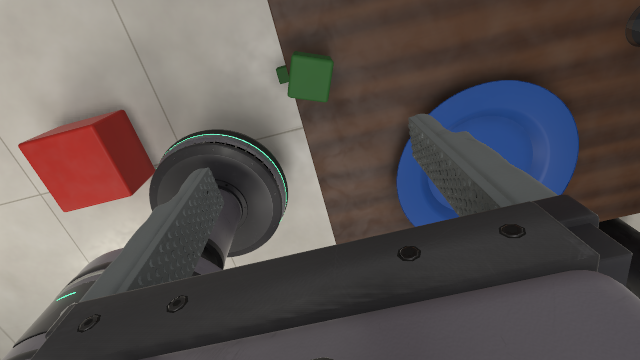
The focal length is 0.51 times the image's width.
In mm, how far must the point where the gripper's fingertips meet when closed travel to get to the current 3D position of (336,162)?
309

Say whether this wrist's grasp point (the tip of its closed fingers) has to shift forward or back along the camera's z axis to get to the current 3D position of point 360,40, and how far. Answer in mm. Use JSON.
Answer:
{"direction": "forward", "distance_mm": 235}

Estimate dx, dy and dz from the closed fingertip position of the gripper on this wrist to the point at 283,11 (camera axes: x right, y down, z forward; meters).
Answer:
(-0.040, -0.195, 0.218)

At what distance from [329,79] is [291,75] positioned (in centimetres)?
4.5

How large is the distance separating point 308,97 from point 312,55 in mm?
51

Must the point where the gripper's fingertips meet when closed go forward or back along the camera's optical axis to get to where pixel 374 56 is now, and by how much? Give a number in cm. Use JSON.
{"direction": "forward", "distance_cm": 24.4}

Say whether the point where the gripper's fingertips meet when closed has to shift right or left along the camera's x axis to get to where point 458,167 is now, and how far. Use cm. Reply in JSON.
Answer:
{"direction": "right", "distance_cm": 5.3}

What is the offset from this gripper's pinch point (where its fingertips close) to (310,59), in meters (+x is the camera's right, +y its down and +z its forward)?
(-0.006, -0.128, 0.196)

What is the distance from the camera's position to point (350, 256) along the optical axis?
2.81 inches

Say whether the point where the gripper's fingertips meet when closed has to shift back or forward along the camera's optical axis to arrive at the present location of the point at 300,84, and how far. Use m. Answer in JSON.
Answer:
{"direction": "forward", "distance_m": 0.208}

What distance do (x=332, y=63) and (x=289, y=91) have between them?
6.0cm

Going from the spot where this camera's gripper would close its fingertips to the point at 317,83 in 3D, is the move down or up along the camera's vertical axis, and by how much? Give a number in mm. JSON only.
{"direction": "up", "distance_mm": 104}

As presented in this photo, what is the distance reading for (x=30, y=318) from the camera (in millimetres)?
1565

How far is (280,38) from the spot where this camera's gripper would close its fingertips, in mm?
289

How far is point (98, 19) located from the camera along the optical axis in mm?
1035

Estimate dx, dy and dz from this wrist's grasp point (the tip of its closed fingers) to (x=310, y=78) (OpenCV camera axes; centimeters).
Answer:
(-0.7, -10.9, 20.5)

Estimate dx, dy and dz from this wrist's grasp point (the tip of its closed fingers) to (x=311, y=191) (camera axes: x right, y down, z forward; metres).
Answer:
(-0.029, 0.056, 1.139)

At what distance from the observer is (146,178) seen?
1.18 meters

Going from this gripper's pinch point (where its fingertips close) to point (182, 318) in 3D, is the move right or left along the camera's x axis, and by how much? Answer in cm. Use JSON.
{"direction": "left", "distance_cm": 2.3}

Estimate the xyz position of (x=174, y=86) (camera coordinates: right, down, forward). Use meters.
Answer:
(-0.495, -0.318, 1.131)
